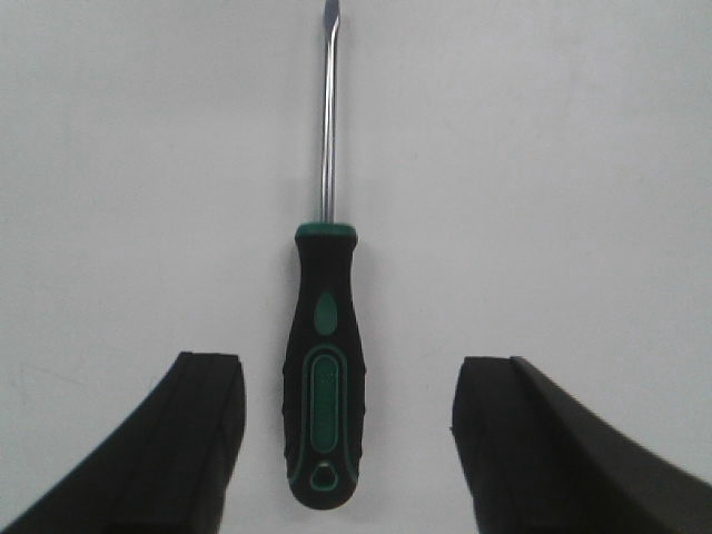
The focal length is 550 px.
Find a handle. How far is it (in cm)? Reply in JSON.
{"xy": [325, 369], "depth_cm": 22.2}
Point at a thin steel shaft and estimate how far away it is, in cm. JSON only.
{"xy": [332, 17], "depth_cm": 24.2}
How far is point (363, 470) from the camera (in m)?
0.230
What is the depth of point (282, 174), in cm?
23.5
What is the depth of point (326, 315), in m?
0.226
